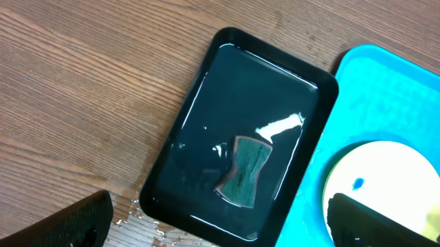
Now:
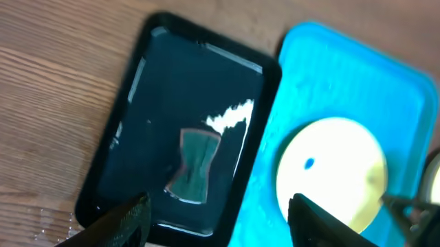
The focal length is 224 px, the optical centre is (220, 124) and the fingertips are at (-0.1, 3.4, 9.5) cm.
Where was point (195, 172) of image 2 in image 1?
[246, 176]
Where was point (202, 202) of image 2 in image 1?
[249, 207]
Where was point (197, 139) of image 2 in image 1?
[251, 147]
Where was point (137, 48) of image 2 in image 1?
[205, 59]
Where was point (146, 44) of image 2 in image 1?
[213, 57]
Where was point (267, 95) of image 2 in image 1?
[320, 111]
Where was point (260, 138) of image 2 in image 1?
[312, 152]
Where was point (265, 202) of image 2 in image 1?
[310, 216]
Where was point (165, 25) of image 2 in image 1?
[231, 39]
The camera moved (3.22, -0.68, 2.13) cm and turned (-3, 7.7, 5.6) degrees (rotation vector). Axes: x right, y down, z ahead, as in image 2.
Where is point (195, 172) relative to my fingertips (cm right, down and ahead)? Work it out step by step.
Match in image 1: (246, 176)
Lens distortion: small
Without the rotation = (246, 176) rotated by (3, -7.7, -5.6) degrees = (220, 162)
Parallax in x = 220 − 195 = 25 px
Pixels from centre = 220 − 220 = 0 px
Depth = (focal length × move right − pixels from centre × move ahead) ÷ parallax = (224 × 3.22 − 0 × 2.13) ÷ 25 = (721.28 − 0) ÷ 25 = 721.28 ÷ 25 = 28.9 cm
Right of the camera = (x − centre x) × depth ÷ focal length = (195 − 220) × 28.9 ÷ 224 = -3.2 cm
Down from the camera = (y − centre y) × depth ÷ focal length = (172 − 124) × 28.9 ÷ 224 = 6.2 cm
From the fingertips = (right, down, depth) − fingertips = (-3.2, 6.2, 28.9) − (-0.1, 3.4, 9.5) = (-3.1, 2.8, 19.4) cm
Between the fingers? no
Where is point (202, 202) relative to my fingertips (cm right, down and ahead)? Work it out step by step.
Match in image 1: (249, 207)
Lens distortion: small
Without the rotation = (249, 207) rotated by (3, -7.7, -5.6) degrees = (226, 191)
Parallax in x = 226 − 202 = 24 px
Pixels from centre = 226 − 220 = 6 px
Depth = (focal length × move right − pixels from centre × move ahead) ÷ parallax = (224 × 3.22 − 6 × 2.13) ÷ 24 = (721.28 − 12.78) ÷ 24 = 708.5 ÷ 24 = 29.5 cm
Right of the camera = (x − centre x) × depth ÷ focal length = (202 − 220) × 29.5 ÷ 224 = -2.4 cm
Down from the camera = (y − centre y) × depth ÷ focal length = (202 − 124) × 29.5 ÷ 224 = 10.3 cm
From the fingertips = (right, down, depth) − fingertips = (-2.4, 10.3, 29.5) − (-0.1, 3.4, 9.5) = (-2.3, 6.9, 20.0) cm
Between the fingers? no
